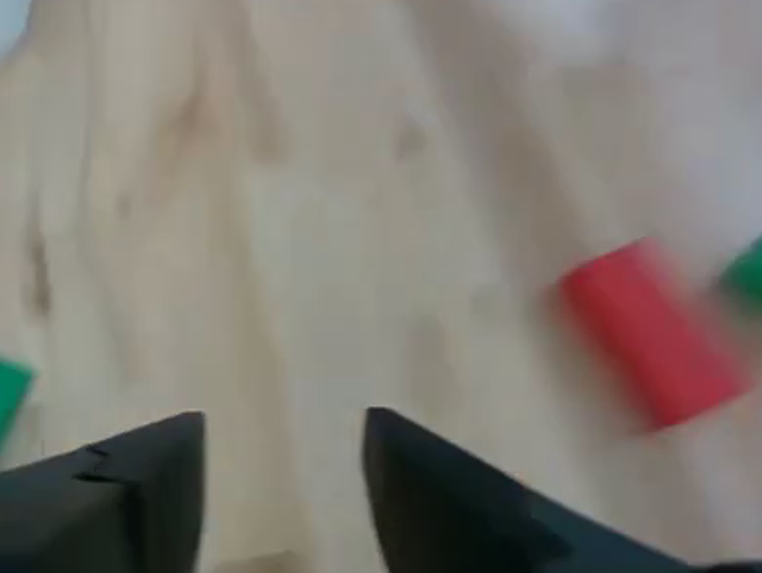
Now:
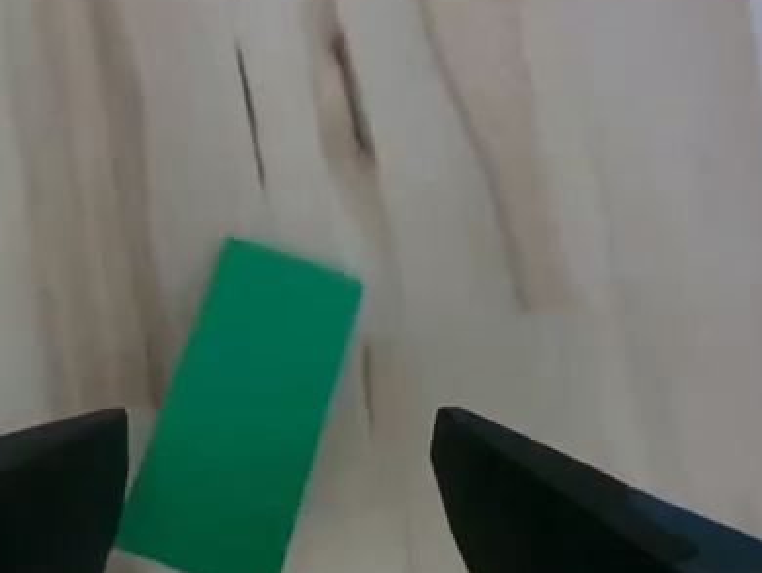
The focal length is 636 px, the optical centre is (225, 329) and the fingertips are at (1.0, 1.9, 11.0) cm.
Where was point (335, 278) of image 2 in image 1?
[11, 363]
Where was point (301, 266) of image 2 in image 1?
out of view
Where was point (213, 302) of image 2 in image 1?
out of view
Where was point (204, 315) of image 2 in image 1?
out of view
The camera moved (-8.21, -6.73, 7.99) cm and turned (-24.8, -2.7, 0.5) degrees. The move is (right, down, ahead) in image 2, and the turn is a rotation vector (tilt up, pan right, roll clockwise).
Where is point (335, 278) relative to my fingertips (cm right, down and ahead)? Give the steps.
Match in image 1: (11, 363)
Lens distortion: small
Without the rotation = (11, 363) rotated by (24.8, 2.7, -0.5) degrees = (29, 79)
Parallax in x = 29 − 335 = -306 px
Pixels from centre = 29 − 225 = -196 px
Depth = (focal length × move right − pixels from centre × move ahead) ÷ parallax = (636 × (-8.21) − (-196) × 7.99) ÷ (-306) = (-5221.56 − (-1566.04)) ÷ (-306) = -3655.52 ÷ (-306) = 11.9 cm
Right of the camera = (x − centre x) × depth ÷ focal length = (335 − 225) × 11.9 ÷ 636 = 2.1 cm
Down from the camera = (y − centre y) × depth ÷ focal length = (278 − 329) × 11.9 ÷ 636 = -1.0 cm
Offset = (right, down, depth) − fingertips = (2.1, -1.0, 11.9) − (1.0, 1.9, 11.0) = (1.1, -2.9, 0.9) cm
Between the fingers? no
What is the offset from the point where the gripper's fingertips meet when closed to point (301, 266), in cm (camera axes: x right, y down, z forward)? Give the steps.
Match in image 1: out of view, so can't triangulate
Estimated depth ≈ 12.0 cm
Right of the camera = (x − centre x) × depth ÷ focal length = (301 − 225) × 12.0 ÷ 636 = 1.4 cm
Down from the camera = (y − centre y) × depth ÷ focal length = (266 − 329) × 12.0 ÷ 636 = -1.2 cm
Offset = (right, down, depth) − fingertips = (1.4, -1.2, 12.0) − (1.0, 1.9, 11.0) = (0.4, -3.1, 1.0) cm
Between the fingers? no
